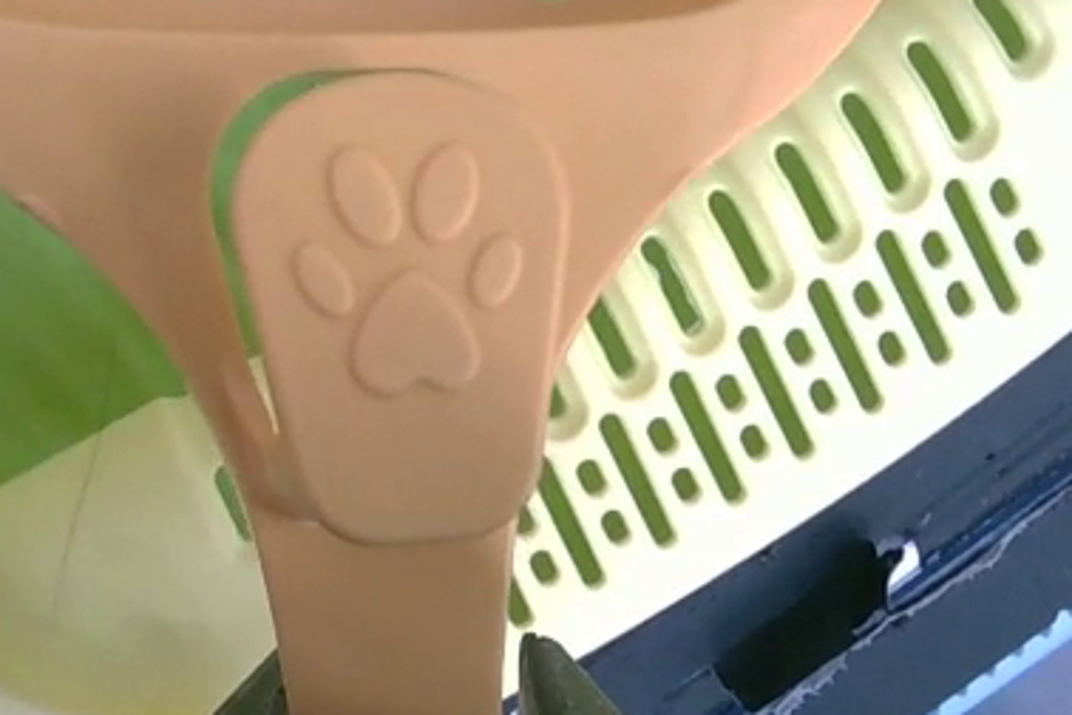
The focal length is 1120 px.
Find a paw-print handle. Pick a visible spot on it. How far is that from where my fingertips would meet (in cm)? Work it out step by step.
Where the fingertips would meet: pixel (417, 667), depth ~ 14.9 cm
Paw-print handle: pixel (401, 200), depth ~ 8.0 cm
Forward = object depth - fingertip depth = 8.0 - 14.9 = -6.9 cm
Right of the fingertips ~ 0.0 cm
Down from the fingertips ~ -4.3 cm
Total distance = sqrt(forward**2 + right**2 + down**2) = sqrt((-6.9)**2 + 0.0**2 + (-4.3)**2) = 8.1 cm
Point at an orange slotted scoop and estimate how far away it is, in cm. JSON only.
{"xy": [477, 148], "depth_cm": 7.9}
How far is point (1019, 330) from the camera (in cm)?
17.9
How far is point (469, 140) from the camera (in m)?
0.08
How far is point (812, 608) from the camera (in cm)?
31.7
